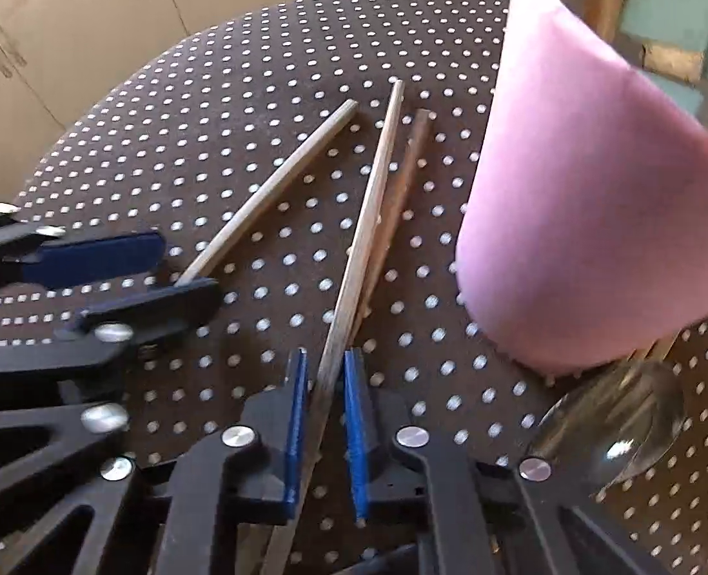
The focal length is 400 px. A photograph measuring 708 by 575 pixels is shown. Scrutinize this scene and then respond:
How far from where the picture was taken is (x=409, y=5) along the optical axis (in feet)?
0.680

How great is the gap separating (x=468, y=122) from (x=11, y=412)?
196mm

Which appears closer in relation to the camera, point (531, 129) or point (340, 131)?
point (531, 129)

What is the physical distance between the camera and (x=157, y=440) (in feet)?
0.414

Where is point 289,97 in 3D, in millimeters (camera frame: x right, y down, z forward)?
(-31, -94, 179)

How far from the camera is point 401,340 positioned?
13.6 centimetres

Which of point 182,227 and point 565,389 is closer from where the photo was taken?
point 565,389

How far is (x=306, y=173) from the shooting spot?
0.163 meters

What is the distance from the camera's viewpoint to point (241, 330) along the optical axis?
0.140 metres

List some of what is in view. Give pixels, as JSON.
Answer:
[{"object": "metal spoon", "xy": [619, 432]}]

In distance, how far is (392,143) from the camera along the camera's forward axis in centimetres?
16.1

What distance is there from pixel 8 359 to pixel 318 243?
114mm

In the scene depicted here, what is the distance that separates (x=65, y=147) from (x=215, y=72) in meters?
0.106

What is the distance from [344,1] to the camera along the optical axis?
213 millimetres

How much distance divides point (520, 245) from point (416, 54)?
0.486ft

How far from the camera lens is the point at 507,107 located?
0.078m

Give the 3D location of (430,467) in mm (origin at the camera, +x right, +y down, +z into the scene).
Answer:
(15, 35, 70)

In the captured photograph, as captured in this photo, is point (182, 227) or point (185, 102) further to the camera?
point (185, 102)
